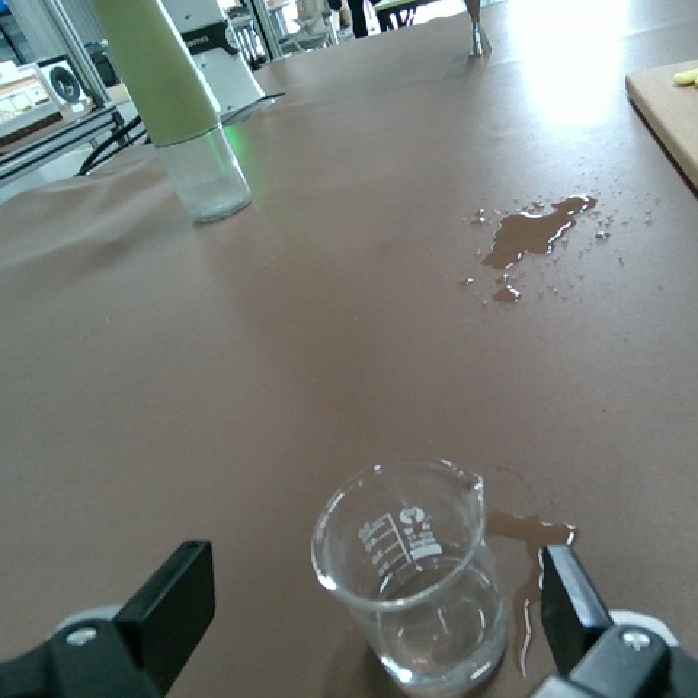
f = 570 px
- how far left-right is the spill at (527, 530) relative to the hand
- Right by 0.05 m.
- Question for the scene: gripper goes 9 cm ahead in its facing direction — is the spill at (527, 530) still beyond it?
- No.
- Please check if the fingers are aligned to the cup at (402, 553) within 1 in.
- Yes.
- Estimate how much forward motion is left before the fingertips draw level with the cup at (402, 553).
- 0.03 m.
